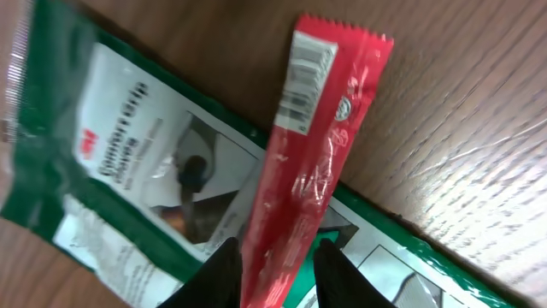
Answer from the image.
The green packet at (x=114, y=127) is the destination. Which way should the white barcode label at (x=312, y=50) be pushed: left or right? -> left
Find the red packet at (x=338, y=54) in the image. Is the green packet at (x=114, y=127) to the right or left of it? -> left
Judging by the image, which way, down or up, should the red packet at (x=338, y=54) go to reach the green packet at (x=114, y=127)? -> down
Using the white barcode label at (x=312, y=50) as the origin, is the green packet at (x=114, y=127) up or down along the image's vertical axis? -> down
